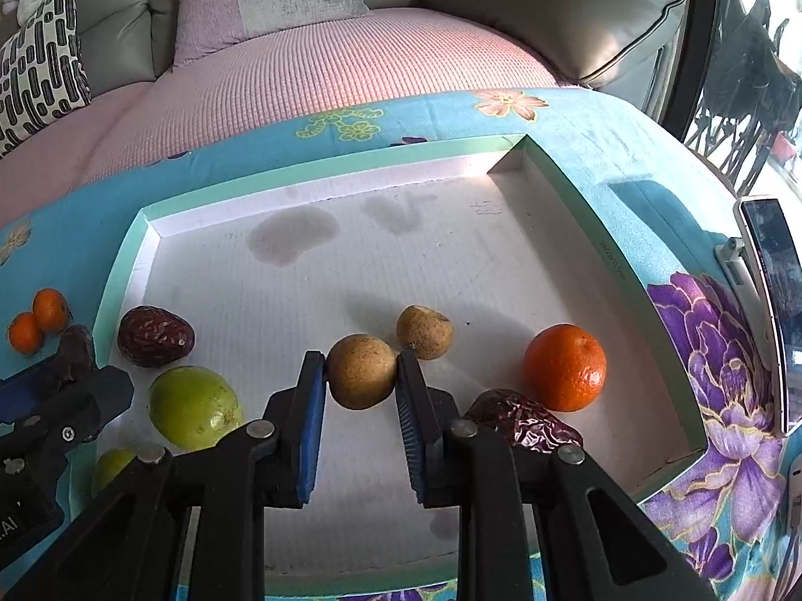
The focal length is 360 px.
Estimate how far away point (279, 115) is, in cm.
37.4
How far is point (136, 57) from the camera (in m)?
0.69
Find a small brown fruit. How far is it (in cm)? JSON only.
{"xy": [424, 331], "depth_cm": 15.1}
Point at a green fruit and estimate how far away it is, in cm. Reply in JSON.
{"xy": [194, 407], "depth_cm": 12.8}
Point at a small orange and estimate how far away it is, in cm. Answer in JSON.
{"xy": [563, 362], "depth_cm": 12.3}
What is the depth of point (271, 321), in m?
0.19
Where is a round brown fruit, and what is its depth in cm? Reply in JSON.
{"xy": [362, 362], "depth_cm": 10.8}
